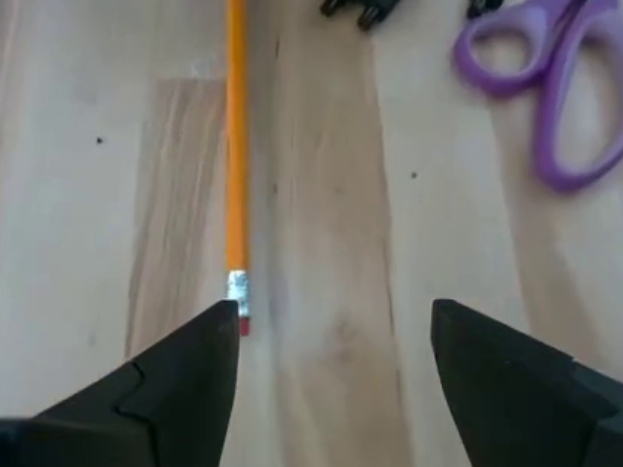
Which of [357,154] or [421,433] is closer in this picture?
[421,433]

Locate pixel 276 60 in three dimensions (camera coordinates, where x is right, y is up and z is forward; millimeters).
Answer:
(-14, 67, 187)

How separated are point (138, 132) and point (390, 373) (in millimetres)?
119

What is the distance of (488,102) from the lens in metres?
0.192

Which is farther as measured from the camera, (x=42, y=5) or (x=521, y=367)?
(x=42, y=5)

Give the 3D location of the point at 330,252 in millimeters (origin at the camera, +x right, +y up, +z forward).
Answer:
(6, -6, 165)

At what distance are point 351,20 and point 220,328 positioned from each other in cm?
15.4

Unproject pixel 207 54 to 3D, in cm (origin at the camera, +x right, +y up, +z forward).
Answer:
(-4.0, 6.9, 18.5)

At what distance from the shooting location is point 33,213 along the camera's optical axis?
0.157 metres

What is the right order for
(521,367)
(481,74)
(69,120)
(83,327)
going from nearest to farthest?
(521,367) < (83,327) < (69,120) < (481,74)

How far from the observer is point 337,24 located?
0.196 meters

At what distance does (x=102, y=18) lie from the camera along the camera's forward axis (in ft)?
0.604

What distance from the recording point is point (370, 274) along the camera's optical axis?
16.4cm

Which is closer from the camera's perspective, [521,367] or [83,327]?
[521,367]

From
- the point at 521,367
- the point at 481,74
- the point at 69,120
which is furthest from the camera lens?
the point at 481,74

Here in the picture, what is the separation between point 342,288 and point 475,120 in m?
0.086

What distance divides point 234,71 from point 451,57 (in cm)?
8.7

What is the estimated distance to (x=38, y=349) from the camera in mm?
144

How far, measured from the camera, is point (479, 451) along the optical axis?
8.6 centimetres

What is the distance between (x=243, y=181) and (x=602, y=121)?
0.144 m

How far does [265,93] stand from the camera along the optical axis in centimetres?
18.2

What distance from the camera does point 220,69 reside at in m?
0.183

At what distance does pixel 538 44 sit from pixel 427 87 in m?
0.051
